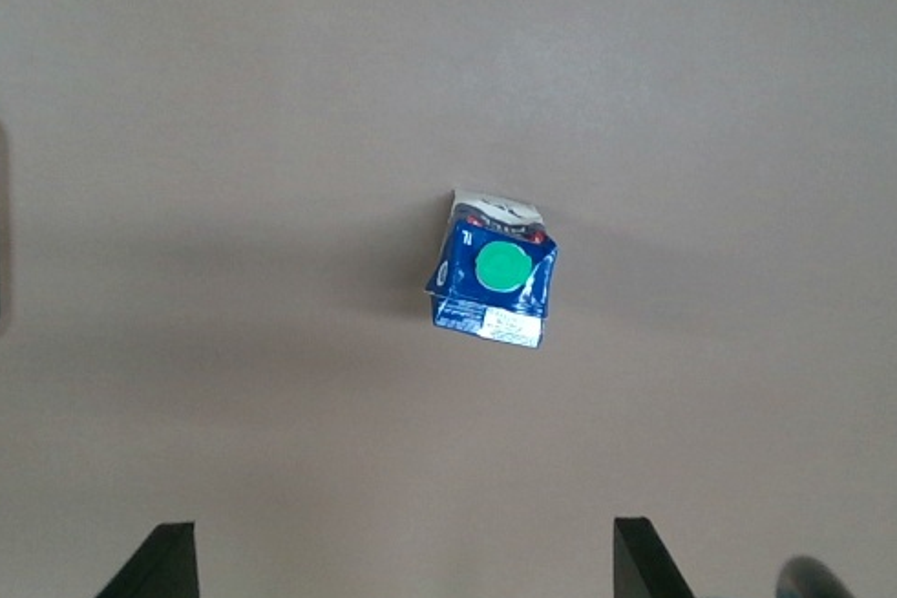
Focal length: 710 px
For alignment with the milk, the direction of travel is right.
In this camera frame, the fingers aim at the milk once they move up.
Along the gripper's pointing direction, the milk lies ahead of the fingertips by 0.301 meters.
